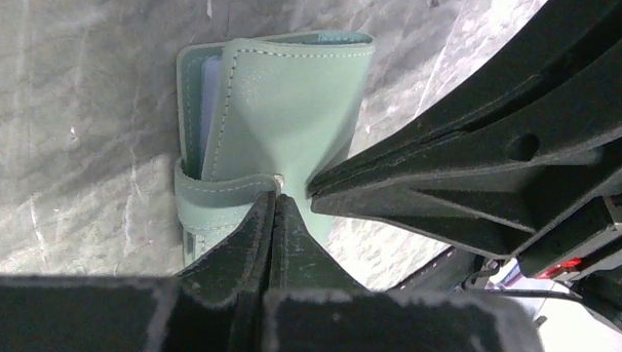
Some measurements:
Query: Which is the more distant of the surface at (407, 104) and the surface at (309, 183)?
Result: surface at (407, 104)
Query: closest to cam between the surface at (9, 271) and the surface at (567, 334)?
Result: surface at (9, 271)
Query: Judge whether the surface at (456, 168) lies more than 30 centimeters away from the camera.
Result: no
Query: Estimate how far from the lens the surface at (166, 266) is. Answer in centimeters.
Result: 18.7
Query: Report the point-to-point distance between the surface at (146, 34) and the surface at (309, 183). Answer in centimeters.
Result: 7.9
Query: How long would a straight line from the surface at (456, 168) to the surface at (407, 104) be (centimeters)?
Result: 10.7
